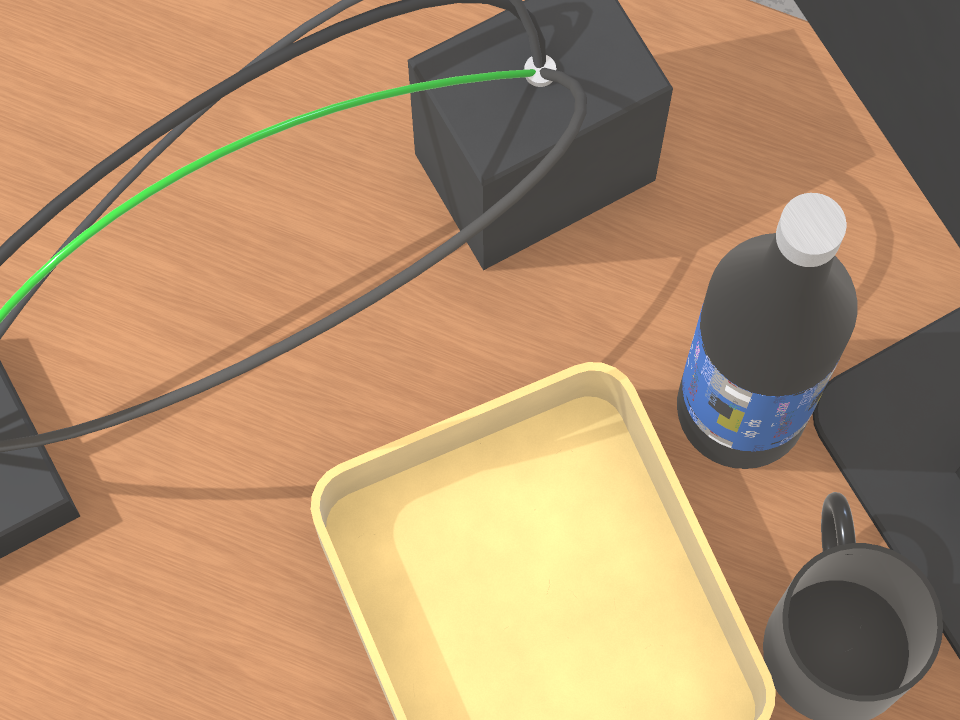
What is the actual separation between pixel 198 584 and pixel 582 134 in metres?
0.34

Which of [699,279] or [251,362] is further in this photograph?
[699,279]

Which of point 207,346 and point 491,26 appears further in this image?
point 207,346

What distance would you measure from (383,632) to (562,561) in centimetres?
10.9

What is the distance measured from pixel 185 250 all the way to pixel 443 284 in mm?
155

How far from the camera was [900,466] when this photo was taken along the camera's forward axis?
1.30m

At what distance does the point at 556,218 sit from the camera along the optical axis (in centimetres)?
132.9

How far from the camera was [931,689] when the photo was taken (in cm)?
127.4

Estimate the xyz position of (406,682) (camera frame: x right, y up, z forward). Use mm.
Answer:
(-41, -180, 1272)

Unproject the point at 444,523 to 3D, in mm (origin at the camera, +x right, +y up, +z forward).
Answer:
(-20, -93, 1299)

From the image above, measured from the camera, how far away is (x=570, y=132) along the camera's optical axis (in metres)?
1.15

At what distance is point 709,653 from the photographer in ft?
4.19

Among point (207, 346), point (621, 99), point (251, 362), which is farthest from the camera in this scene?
point (207, 346)

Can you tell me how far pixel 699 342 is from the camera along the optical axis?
1187mm

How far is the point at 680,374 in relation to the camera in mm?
1328

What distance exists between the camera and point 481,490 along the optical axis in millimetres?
1305

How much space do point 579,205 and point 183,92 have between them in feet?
0.83
